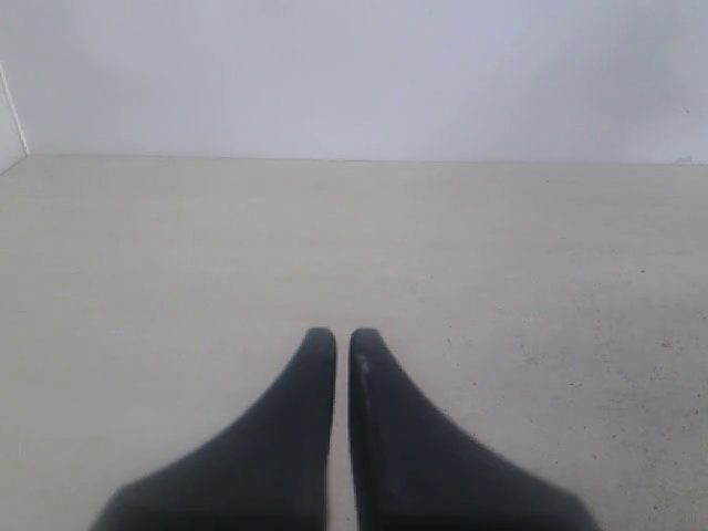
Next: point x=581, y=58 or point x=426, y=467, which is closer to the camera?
point x=426, y=467
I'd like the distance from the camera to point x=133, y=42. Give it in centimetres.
60
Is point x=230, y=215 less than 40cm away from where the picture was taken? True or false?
False
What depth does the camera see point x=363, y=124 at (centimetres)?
64
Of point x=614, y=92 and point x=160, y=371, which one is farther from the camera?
point x=614, y=92
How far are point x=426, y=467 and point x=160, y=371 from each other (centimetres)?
35
